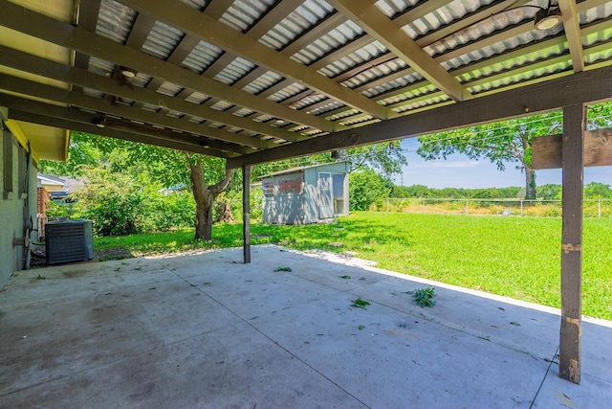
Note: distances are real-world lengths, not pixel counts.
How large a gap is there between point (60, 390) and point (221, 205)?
13690 mm

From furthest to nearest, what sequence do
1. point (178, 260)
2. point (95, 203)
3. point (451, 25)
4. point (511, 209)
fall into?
point (511, 209)
point (95, 203)
point (178, 260)
point (451, 25)

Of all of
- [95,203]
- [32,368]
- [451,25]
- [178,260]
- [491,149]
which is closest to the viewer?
[451,25]

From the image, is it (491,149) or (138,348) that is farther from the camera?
(491,149)

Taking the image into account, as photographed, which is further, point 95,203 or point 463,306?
point 95,203

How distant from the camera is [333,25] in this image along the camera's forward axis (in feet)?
6.20

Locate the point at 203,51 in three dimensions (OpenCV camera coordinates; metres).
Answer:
(-0.86, -1.28, 2.37)

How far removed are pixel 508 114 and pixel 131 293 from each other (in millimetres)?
5040

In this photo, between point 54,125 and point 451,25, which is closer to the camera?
point 451,25

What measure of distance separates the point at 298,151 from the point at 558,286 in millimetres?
4524

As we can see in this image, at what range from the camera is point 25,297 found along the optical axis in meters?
3.90

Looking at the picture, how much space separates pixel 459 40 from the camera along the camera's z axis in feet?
6.76

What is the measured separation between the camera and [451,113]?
2840 millimetres

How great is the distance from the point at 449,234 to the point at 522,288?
5.30 metres

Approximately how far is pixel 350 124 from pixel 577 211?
2.71m

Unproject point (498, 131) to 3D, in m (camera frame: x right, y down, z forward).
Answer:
(12.74, -4.81, 18.73)

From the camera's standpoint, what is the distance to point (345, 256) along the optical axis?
6.75 m

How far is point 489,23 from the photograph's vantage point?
185 cm

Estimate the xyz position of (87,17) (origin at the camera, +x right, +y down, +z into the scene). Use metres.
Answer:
(-1.46, -1.25, 1.90)

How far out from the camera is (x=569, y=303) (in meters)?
2.20

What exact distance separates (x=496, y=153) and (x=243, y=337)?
2440 centimetres

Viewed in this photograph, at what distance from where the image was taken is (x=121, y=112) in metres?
3.60

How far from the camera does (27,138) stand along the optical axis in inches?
239
